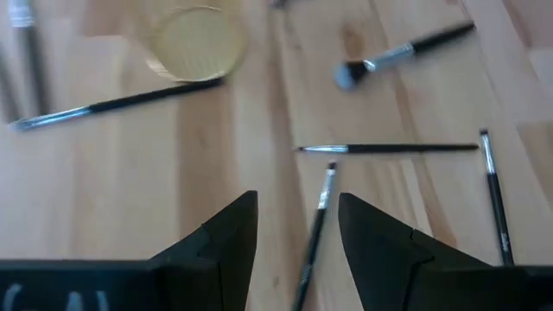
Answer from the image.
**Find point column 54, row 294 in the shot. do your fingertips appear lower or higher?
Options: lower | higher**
higher

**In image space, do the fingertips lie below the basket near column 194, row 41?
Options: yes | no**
yes

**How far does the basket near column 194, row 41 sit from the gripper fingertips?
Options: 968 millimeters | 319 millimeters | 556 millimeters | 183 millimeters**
183 millimeters

